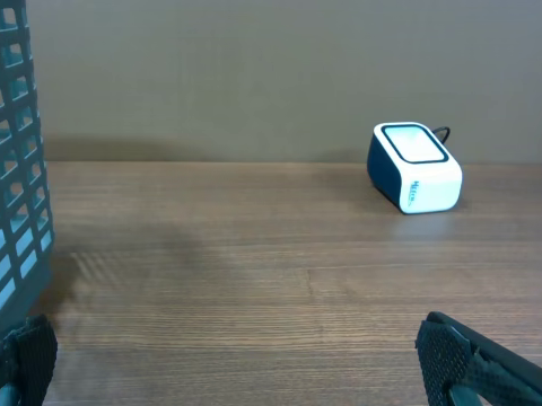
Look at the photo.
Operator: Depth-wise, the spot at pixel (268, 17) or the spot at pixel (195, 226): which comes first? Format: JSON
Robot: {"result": "spot at pixel (195, 226)"}
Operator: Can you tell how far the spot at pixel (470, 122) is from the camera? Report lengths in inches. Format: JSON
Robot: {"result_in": 25}
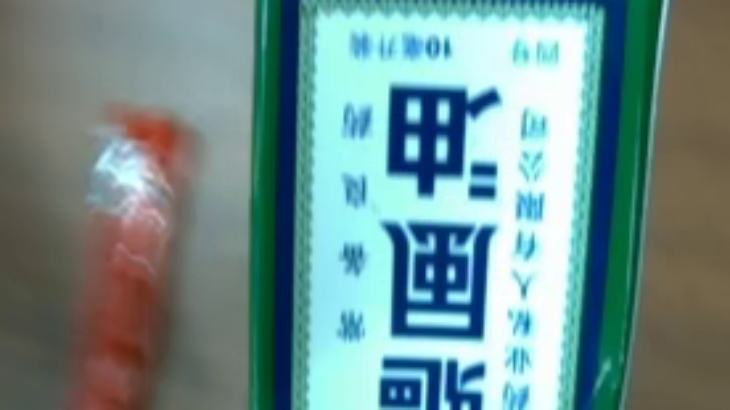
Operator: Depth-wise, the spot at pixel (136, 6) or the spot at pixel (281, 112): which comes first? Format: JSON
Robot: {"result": "spot at pixel (281, 112)"}
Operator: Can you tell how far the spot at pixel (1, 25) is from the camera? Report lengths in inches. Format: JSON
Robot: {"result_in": 16}
